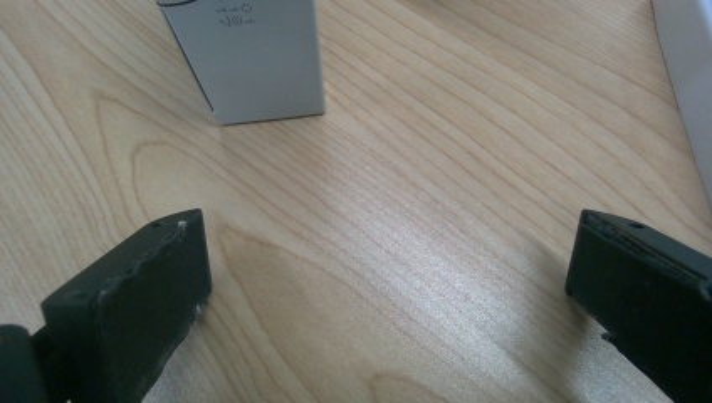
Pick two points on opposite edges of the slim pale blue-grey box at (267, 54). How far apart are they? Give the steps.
Physical span ~ 3.4 cm
Endpoints: (189, 62), (318, 50)
Apparent span = sqrt((318 - 189)**2 + (62 - 50)**2) = 130 px
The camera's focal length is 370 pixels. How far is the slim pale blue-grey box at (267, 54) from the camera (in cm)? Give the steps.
Depth = focal length * physical span / apparent span = 370 * 3.4 / 130 = 9.7 cm
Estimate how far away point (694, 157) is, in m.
0.115
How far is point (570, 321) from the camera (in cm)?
9.4
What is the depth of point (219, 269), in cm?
10.0
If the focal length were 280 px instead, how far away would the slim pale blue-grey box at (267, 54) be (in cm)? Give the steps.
Depth = focal length * physical span / apparent span = 280 * 3.4 / 130 = 7.3 cm
